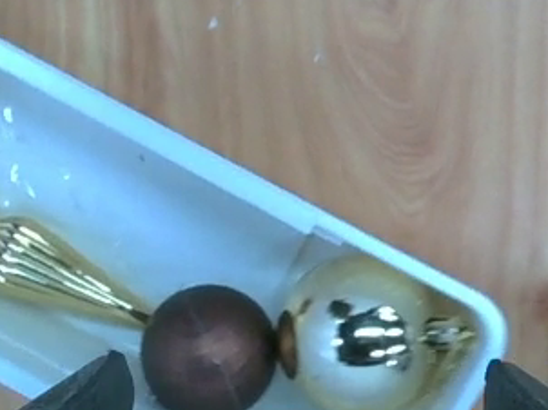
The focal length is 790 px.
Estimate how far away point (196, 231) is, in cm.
29.6
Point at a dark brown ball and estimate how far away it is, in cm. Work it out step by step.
Pixel: (209, 340)
Edges: (142, 352), (274, 352)
Span in the image = 274 - 142 = 132 px
True span ~ 4.4 cm
Depth = focal length * true span / span in the image = 790 * 4.4 / 132 = 26.3 cm
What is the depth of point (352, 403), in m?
0.258
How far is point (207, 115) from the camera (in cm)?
29.3
